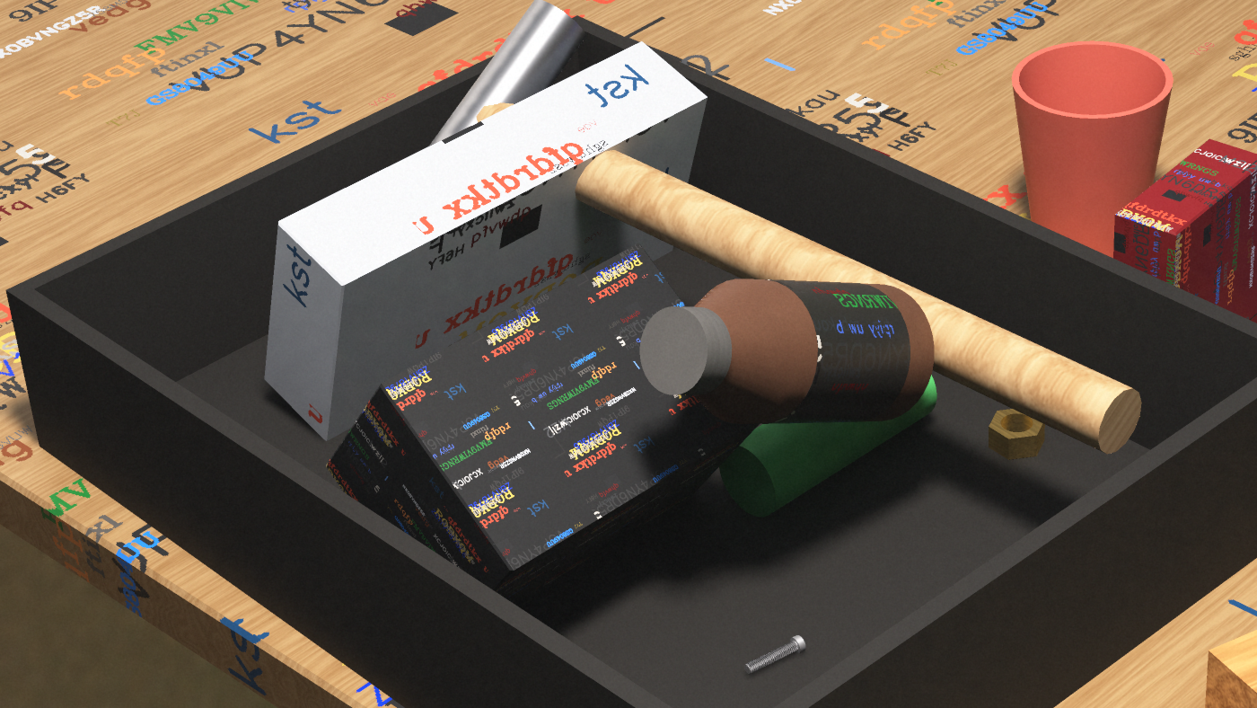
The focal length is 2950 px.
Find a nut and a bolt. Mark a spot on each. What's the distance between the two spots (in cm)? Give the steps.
Nut: at (1015, 435), depth ~ 113.2 cm
Bolt: at (777, 654), depth ~ 104.2 cm
Gap in the image plane ~ 12.2 cm
Depth gap = 113.2 - 104.2 = 9.0 cm
Total distance = sqrt(gap in the image plane**2 + depth gap**2) = sqrt(12.2**2 + 9.0**2) = 15.2 cm
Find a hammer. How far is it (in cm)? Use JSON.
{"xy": [795, 256], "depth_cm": 111.3}
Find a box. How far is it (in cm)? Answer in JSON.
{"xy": [536, 435], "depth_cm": 103.4}
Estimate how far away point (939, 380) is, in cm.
118.3
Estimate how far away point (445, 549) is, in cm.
103.5
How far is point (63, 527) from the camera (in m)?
1.153
